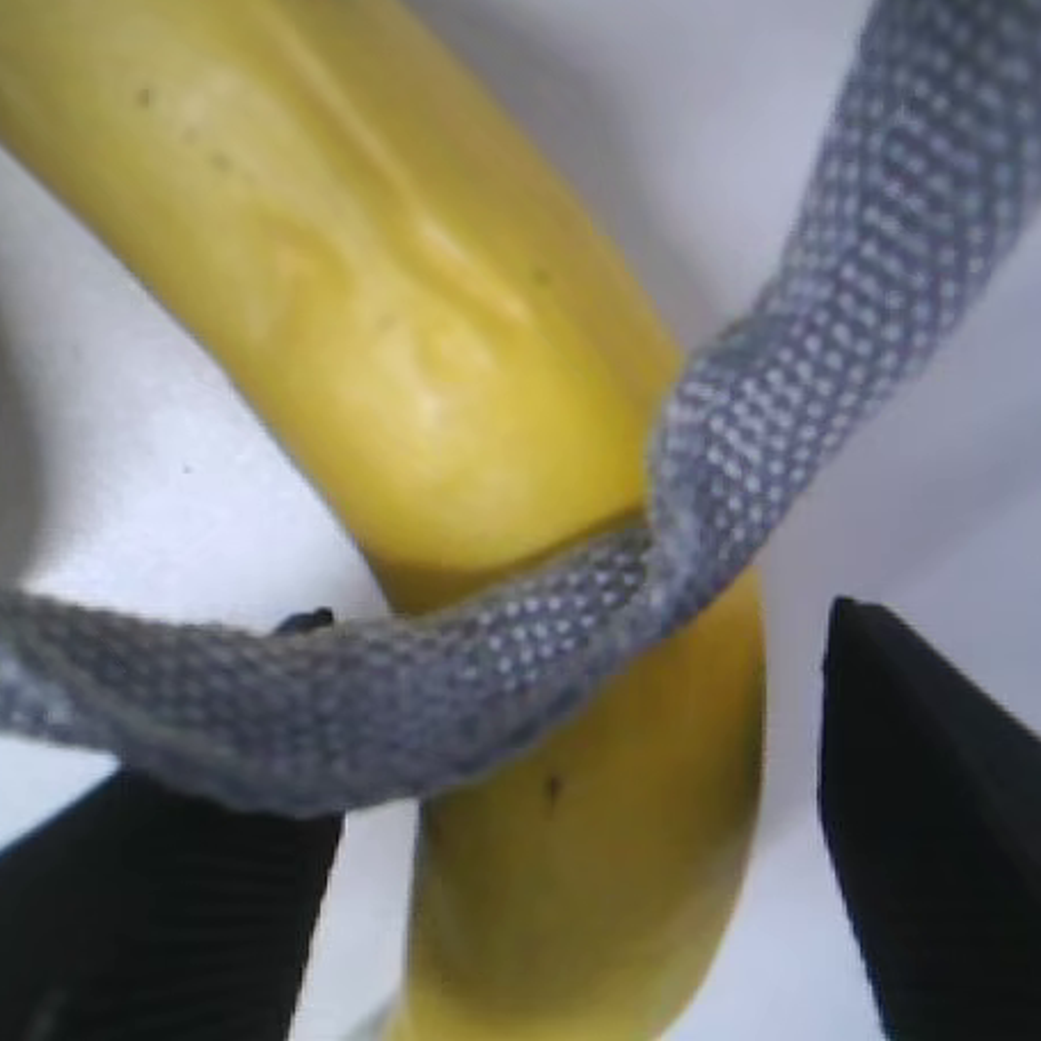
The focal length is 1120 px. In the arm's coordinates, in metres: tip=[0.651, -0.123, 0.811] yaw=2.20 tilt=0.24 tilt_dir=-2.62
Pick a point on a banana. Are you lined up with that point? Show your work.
Banana: pixel (316, 188)
Where the gripper would land: (582, 686)
Gap right in the picture: about -0.023 m
Gap up in the picture: about 0.052 m
Picture right, in the arm's axes = (cos(yaw), sin(yaw)) = (cos(2.20), sin(2.20)) = (-0.589, 0.808)
Picture up, in the arm's axes = (-sin(yaw), cos(yaw)) = (-0.808, -0.589)
Move = gap right * picture right + gap up * picture up = -0.023 * (-0.589, 0.808) + 0.052 * (-0.808, -0.589) = (-0.028, -0.049) m
Target = tip + move = (0.651, -0.123) + (-0.028, -0.049) = (0.623, -0.172) m
Distance to move = sqrt((-0.028)^2 + (-0.049)^2) = 0.056 m
Lined up (within 0.02 m)? 0.056 >= 0.02, so no
